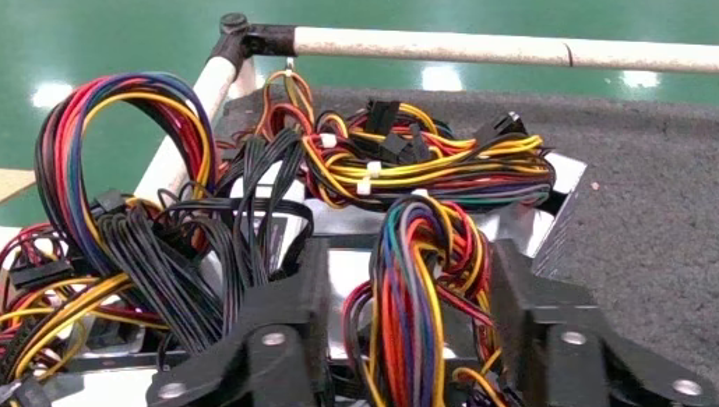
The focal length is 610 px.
Report the depth value at pixel (580, 142). Measure in cm. Round it.
57cm
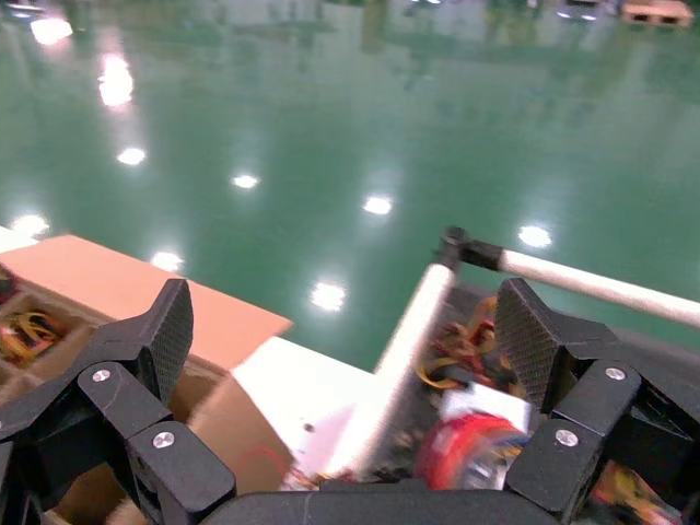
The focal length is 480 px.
Report the depth value at the box @ (94, 284). Measure in cm. Round it.
54cm
